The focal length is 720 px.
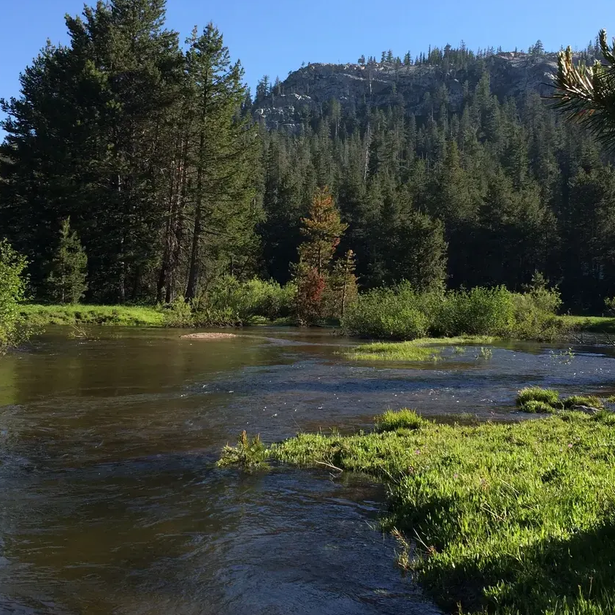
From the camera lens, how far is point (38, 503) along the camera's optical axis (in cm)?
714

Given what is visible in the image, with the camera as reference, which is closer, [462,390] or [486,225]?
[462,390]

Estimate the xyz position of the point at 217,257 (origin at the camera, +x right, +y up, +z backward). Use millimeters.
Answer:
(-5551, 3130, -44062)

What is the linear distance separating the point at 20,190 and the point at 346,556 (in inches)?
1678

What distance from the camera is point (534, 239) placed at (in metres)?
60.2

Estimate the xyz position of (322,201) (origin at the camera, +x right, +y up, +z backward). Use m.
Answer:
(0.87, 6.21, -41.24)

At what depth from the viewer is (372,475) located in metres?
8.09

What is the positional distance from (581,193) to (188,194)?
1370 inches

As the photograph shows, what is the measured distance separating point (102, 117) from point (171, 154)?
4.41 meters

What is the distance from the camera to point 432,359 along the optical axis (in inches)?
845

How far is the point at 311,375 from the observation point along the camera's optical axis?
17.3 m

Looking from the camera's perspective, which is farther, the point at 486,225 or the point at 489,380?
the point at 486,225

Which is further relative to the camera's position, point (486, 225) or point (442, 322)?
point (486, 225)

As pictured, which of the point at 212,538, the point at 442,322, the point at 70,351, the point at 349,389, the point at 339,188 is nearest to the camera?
the point at 212,538

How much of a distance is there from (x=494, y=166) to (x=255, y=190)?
4082 centimetres

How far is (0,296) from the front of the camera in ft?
63.7

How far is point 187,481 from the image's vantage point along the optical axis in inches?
310

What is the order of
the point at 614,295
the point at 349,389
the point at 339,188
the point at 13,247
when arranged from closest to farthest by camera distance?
1. the point at 349,389
2. the point at 13,247
3. the point at 614,295
4. the point at 339,188

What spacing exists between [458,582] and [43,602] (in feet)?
9.24

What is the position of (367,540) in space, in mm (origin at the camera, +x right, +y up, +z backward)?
(502, -1945, -6154)

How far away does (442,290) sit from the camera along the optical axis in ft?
132

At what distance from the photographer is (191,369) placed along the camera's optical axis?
59.2 feet

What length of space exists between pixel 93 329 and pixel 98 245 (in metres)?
12.7
